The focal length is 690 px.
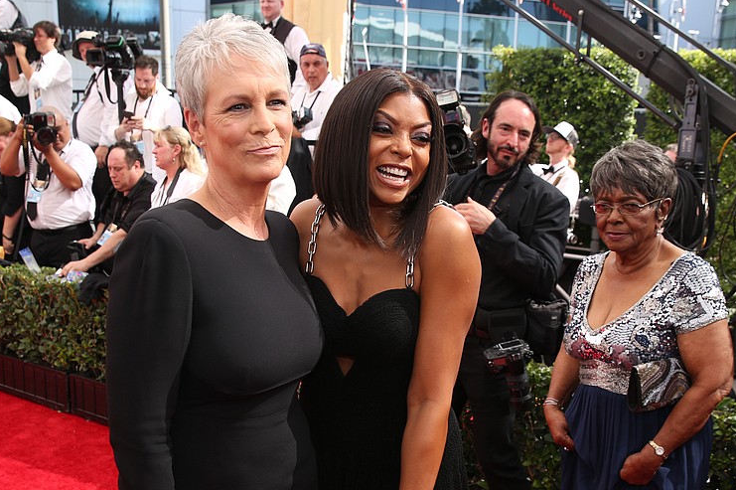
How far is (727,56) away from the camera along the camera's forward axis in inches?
326

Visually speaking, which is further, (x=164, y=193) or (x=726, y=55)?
(x=726, y=55)

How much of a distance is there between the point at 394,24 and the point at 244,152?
30954 mm

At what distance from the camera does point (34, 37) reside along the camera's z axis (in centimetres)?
840

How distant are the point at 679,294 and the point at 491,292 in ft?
3.38

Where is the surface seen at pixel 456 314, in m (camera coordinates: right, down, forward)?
(0.21, 0.17, 1.69)

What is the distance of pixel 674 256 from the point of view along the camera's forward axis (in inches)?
90.7

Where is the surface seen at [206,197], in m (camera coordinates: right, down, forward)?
(-0.37, -0.11, 1.58)

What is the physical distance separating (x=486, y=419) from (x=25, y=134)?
487 cm

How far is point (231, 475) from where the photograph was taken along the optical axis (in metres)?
1.52

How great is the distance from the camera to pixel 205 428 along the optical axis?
1.49 m

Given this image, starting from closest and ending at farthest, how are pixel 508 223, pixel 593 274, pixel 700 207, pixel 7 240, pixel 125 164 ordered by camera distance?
pixel 593 274
pixel 508 223
pixel 700 207
pixel 125 164
pixel 7 240

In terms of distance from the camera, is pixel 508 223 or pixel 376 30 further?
pixel 376 30

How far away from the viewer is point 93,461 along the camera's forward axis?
419 centimetres

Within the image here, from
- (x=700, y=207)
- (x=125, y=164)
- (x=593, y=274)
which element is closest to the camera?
(x=593, y=274)

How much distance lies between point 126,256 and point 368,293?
59 cm

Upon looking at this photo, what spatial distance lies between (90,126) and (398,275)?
7.39 meters

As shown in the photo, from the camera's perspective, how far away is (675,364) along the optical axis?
86.4 inches

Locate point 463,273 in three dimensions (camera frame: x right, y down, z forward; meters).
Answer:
(0.23, 0.07, 1.69)

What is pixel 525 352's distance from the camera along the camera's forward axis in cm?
278

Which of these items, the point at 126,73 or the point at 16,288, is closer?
the point at 16,288

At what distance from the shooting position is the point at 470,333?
3118mm

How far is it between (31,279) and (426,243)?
4.31m
